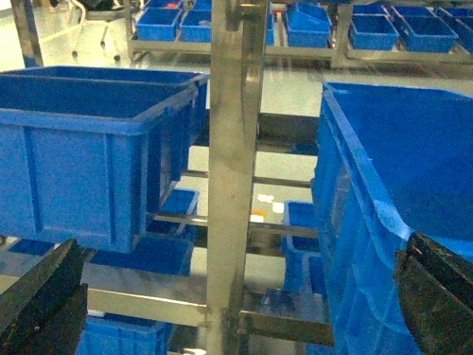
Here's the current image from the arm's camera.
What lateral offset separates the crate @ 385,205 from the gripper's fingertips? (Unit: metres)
0.117 right
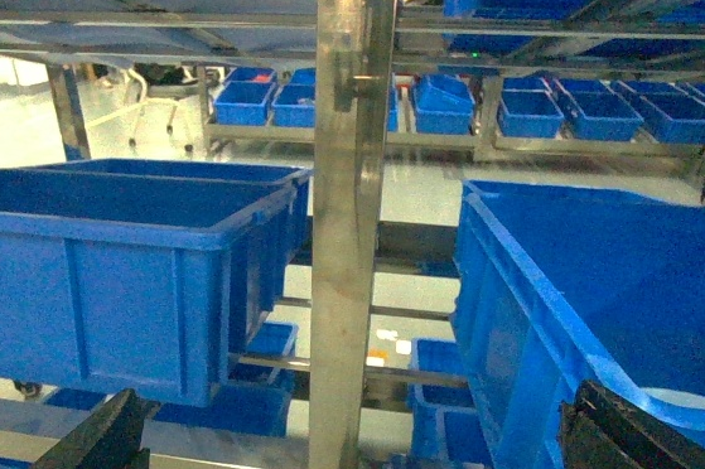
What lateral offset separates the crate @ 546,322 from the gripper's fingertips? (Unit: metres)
0.143 right
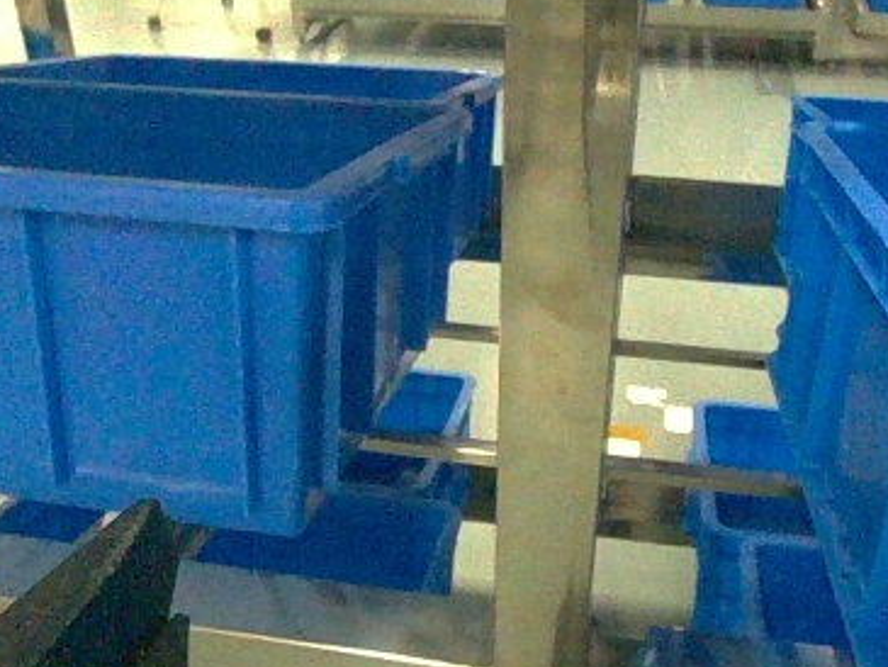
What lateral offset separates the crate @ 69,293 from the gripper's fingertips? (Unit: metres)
0.205 left
